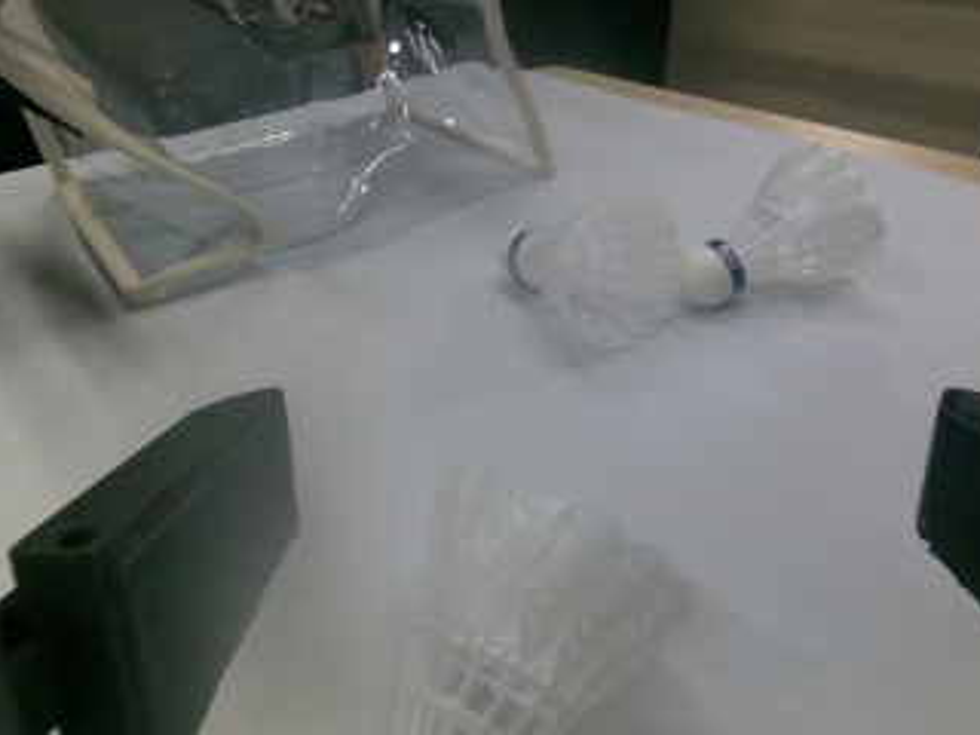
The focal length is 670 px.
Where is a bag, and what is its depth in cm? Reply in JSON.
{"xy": [323, 154], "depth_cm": 46.6}
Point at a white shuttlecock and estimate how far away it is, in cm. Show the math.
Position in the image: (810, 228)
Endpoints: (747, 208), (819, 280)
Apparent size = √((819 − 747)² + (280 − 208)²) = 102 px
Actual size ≈ 4.3 cm
Depth = focal length × actual size ÷ apparent size = 670 × 4.3 ÷ 102 = 28.2 cm
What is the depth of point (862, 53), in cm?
140.8
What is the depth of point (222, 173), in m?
0.45
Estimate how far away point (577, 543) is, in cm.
12.6
